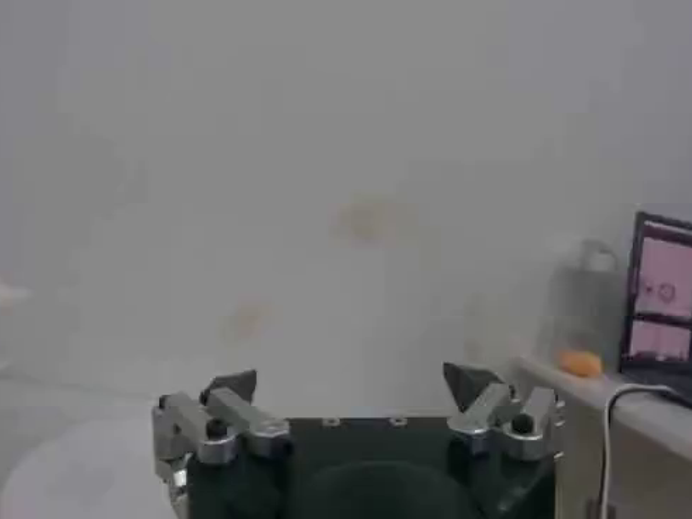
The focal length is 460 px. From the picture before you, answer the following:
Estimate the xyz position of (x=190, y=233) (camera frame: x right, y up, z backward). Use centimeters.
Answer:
(-23.1, 3.8, -67.7)

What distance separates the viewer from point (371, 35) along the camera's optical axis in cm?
68.3

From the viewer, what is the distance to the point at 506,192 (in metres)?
0.730

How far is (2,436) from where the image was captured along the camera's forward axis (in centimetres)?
49.8

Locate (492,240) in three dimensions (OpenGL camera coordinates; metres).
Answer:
(0.231, 0.030, -0.734)

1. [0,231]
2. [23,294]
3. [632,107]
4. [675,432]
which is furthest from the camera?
[632,107]

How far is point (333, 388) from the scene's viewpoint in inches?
28.40

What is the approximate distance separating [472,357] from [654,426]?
0.920ft

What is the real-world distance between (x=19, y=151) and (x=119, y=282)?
0.783 feet

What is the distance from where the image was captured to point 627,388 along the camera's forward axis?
1.892ft

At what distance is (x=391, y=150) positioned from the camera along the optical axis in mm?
702

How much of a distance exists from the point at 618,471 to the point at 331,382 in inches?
15.66

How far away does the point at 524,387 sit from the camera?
755mm

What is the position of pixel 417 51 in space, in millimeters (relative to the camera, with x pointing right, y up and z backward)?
(107, 310, -693)

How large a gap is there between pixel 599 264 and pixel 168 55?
28.46 inches

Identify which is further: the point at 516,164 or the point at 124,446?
the point at 516,164

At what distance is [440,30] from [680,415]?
0.603 m

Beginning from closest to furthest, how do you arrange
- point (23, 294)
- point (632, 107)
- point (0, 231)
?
point (23, 294), point (0, 231), point (632, 107)

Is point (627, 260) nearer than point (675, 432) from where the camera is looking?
No

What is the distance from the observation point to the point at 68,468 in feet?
1.434

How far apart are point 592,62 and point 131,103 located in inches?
27.85

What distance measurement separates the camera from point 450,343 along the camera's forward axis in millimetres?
739

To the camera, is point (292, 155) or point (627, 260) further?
point (627, 260)
